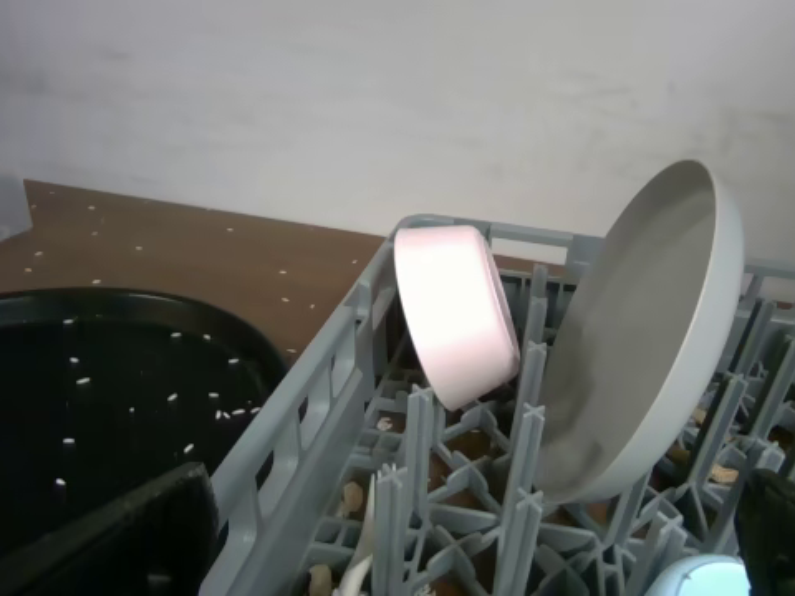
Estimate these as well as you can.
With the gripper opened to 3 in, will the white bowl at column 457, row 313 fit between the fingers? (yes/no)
Yes.

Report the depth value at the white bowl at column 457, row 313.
I'd estimate 11.4 in.

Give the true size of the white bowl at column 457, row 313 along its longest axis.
I'd put the white bowl at column 457, row 313 at 4.0 in.

